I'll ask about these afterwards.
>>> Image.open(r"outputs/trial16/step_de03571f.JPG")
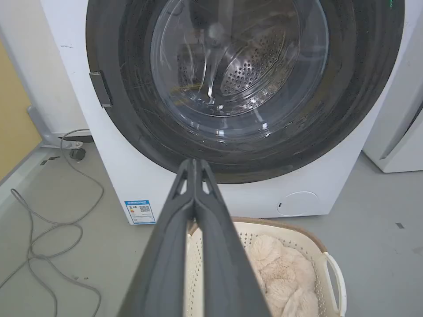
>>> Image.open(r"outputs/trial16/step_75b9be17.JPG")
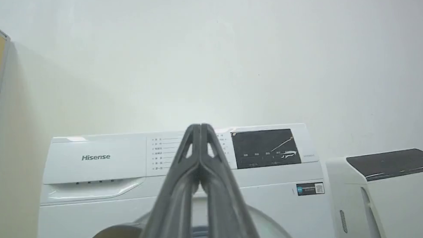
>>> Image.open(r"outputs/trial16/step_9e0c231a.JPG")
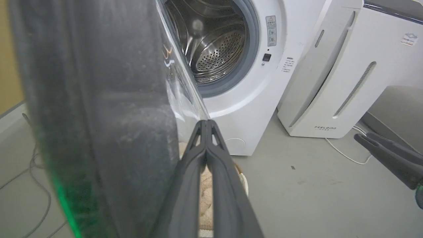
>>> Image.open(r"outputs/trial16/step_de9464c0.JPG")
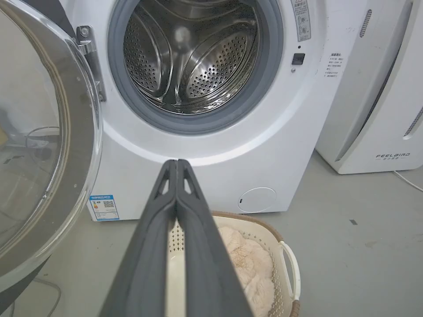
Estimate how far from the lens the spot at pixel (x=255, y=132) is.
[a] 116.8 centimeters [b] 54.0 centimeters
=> [b]
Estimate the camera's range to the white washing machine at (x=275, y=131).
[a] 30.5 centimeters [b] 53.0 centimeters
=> [b]
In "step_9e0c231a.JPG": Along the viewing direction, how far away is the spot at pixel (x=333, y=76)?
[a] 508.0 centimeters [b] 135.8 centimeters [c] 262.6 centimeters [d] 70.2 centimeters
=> [d]
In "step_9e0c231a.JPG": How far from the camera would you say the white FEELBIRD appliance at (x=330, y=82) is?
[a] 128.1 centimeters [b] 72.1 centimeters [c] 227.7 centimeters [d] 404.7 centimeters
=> [b]
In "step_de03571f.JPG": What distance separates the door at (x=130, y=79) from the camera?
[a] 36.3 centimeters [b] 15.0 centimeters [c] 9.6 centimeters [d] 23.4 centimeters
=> [a]
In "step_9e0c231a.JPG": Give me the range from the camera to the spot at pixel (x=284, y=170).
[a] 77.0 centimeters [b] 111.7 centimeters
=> [a]
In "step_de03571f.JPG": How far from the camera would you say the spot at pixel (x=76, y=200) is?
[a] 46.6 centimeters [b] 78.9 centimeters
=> [b]
